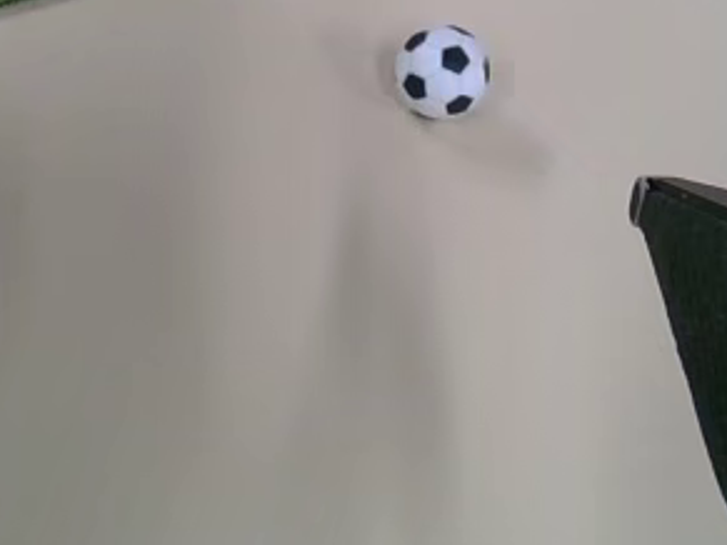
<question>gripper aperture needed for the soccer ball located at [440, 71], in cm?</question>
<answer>2.3 cm.</answer>
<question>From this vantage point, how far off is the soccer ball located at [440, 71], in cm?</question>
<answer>23.8 cm.</answer>
